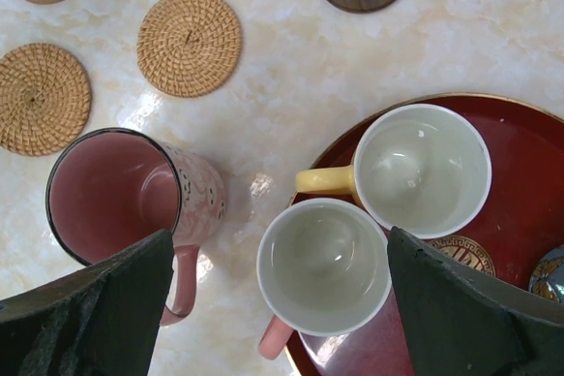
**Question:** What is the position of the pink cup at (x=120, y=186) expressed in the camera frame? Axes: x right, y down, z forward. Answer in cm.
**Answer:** [-13.6, -0.1, 30.0]

